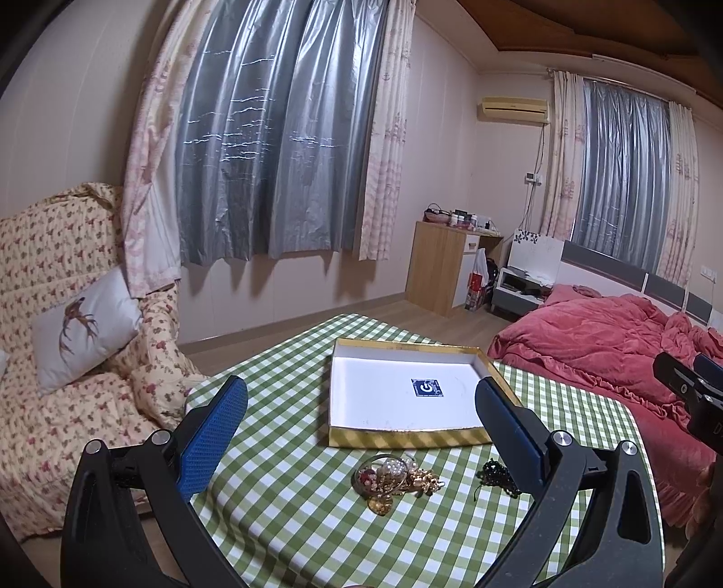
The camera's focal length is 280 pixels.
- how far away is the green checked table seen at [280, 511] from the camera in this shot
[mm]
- 212 millimeters
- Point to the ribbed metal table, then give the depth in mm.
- Ribbed metal table not visible
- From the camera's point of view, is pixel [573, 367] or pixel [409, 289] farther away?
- Pixel [409, 289]
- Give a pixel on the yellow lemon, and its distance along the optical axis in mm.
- Not in view
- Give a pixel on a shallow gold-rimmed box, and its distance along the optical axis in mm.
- [409, 439], 311 millimeters
